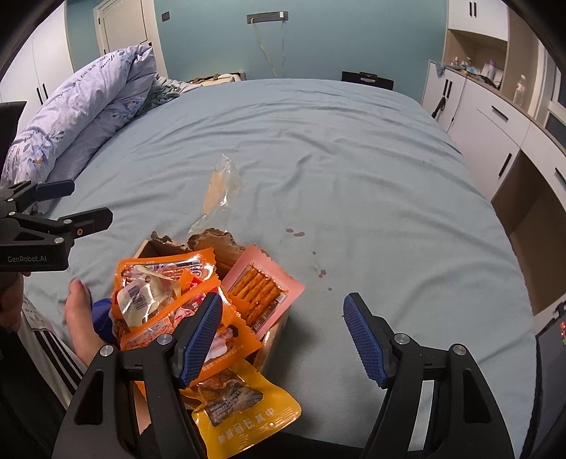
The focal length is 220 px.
- Say the depth of the spot at pixel (x=221, y=136). Round it. Say it as you would aloud.
- Eighteen inches.
- Does the spot at pixel (x=397, y=95) appear deeper in the image than the spot at pixel (x=163, y=234)? Return a boolean.
- True
- Given 8 inches, is the spot at pixel (x=393, y=170) nearer the camera than that? Return a boolean.
- False
- How far away from the viewer does the spot at pixel (x=349, y=239) sit? Round it. Say it as you would aloud.
- Eleven inches.
- Estimate how far from the lens the spot at pixel (x=428, y=331) is. Round it. Say it as you would aloud.
- Seven inches.
